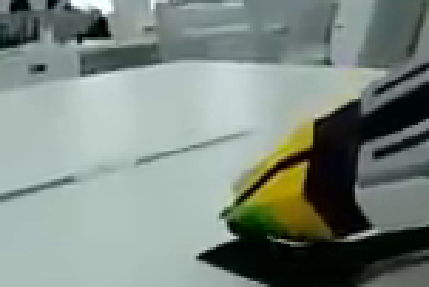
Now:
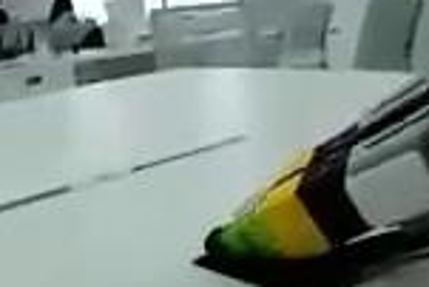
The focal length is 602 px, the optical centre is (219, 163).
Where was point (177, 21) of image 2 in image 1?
[182, 13]
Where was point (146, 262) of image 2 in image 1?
[149, 256]
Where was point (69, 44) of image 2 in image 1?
[74, 33]
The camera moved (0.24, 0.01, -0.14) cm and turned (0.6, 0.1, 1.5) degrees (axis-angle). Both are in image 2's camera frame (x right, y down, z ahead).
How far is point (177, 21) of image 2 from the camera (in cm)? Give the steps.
Same point in image 1: (182, 13)
Lens distortion: small
Corrected for the turn = (182, 13) rotated by (-0.6, -0.1, -1.5) degrees = (177, 21)
Parallax in x = 177 − 177 = 0 px, too small to triangulate
Estimated depth ≈ 256.5 cm
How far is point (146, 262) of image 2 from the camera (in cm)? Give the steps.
Same point in image 1: (149, 256)
Lens distortion: small
Corrected for the turn = (149, 256) rotated by (-0.6, -0.1, -1.5) degrees = (150, 264)
Parallax in x = 150 − 146 = 4 px, too small to triangulate
Estimated depth ≈ 26.0 cm
